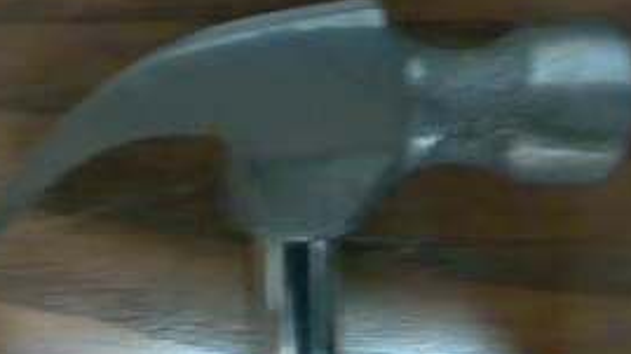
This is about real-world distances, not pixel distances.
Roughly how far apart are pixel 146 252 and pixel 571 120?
0.168 feet

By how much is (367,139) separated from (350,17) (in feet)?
0.042

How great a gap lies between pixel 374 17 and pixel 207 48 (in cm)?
1.8

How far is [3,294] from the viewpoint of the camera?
0.319ft

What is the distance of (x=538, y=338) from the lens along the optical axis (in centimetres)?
9.8

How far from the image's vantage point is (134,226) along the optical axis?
3.70 inches

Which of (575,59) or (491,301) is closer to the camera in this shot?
(575,59)

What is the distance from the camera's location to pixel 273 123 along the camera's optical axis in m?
0.081

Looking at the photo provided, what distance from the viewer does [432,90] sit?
7.9 cm

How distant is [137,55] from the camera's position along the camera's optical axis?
88 millimetres

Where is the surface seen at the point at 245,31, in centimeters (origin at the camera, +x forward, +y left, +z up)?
(7.9, 0.8, 1.5)

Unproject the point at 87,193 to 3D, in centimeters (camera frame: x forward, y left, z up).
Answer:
(9.3, 2.9, -0.2)

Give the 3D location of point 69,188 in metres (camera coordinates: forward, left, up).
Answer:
(0.093, 0.031, -0.001)

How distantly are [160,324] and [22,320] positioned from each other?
19 millimetres

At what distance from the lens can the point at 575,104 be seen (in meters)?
0.078

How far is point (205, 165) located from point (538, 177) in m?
0.037

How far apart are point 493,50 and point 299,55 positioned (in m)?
0.019

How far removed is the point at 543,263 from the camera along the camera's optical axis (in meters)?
0.095

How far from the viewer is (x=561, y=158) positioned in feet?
0.270
